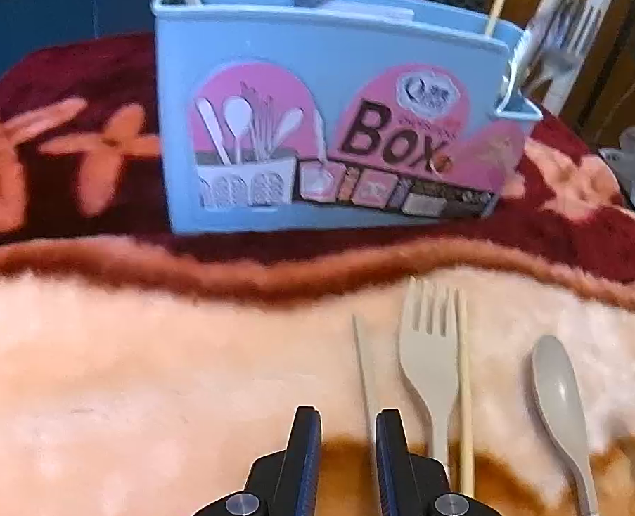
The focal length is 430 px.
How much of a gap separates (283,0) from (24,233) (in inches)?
6.95

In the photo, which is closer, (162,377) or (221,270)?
(162,377)

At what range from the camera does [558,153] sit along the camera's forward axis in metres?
0.321

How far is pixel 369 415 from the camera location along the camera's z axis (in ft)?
0.470

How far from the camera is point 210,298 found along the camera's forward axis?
0.172 metres

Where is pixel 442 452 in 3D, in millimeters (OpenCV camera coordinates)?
(41, 64, 130)

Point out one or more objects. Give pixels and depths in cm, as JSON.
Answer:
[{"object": "light blue utensil box", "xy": [341, 123], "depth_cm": 17.5}, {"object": "beige spoon", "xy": [562, 404], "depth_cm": 15.0}, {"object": "beige fork", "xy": [429, 362], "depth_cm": 15.9}]

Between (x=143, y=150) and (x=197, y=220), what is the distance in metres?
0.079

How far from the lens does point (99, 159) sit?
231mm

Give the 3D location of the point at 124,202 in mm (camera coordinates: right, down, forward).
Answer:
(-101, -31, 212)

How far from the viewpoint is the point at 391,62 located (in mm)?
158

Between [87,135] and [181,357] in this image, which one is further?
[87,135]

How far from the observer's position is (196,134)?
0.168 meters

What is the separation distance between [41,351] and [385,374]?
0.134 m

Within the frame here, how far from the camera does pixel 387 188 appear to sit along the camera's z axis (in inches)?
8.10

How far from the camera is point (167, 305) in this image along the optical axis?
16.6 centimetres

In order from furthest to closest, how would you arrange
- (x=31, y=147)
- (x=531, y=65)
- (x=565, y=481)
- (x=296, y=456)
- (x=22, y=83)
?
(x=22, y=83)
(x=31, y=147)
(x=531, y=65)
(x=565, y=481)
(x=296, y=456)

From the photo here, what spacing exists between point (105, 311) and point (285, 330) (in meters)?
0.074
